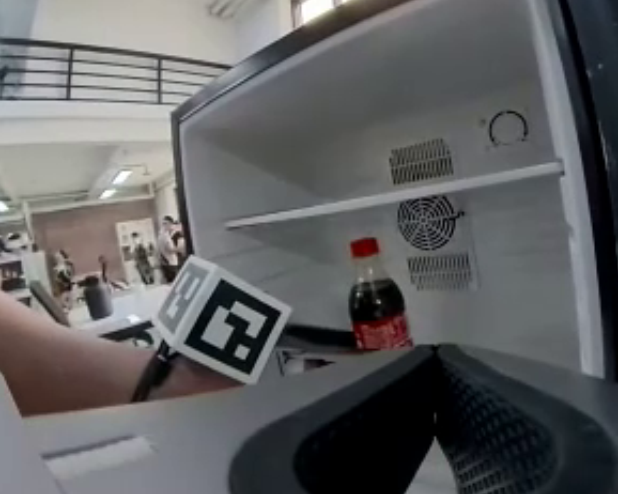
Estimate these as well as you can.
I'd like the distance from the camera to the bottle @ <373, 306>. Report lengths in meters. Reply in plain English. The range from the camera to the bottle @ <373, 306> is 0.335 m.
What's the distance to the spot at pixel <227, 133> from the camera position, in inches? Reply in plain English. From where the picture was taken, the spot at pixel <227, 133> is about 15.1 in away.
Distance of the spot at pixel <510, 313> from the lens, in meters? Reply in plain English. From where the picture was taken, the spot at pixel <510, 313> is about 0.346 m away.
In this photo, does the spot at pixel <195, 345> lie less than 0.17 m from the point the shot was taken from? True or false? false
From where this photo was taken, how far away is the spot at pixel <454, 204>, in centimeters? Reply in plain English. Relative to the camera, the spot at pixel <454, 204> sits at a depth of 36.1 cm.
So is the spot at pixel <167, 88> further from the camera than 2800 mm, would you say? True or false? true
